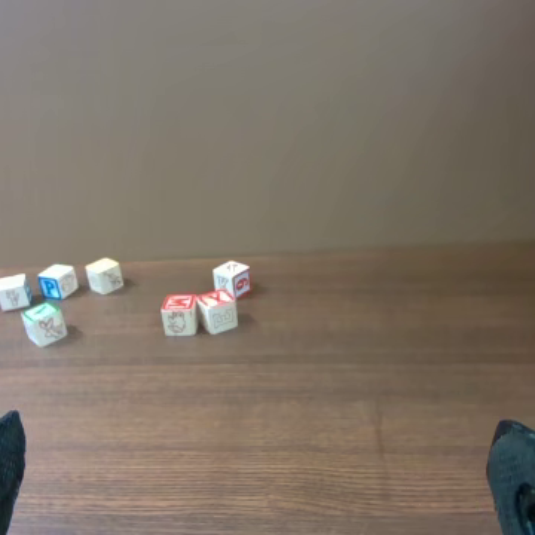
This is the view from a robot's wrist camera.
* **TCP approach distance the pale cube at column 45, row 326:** 0.327m
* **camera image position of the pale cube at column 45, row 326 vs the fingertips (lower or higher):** higher
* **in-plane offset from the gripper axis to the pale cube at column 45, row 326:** left: 0.208m / down: 0.175m
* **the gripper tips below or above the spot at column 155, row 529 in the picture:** above
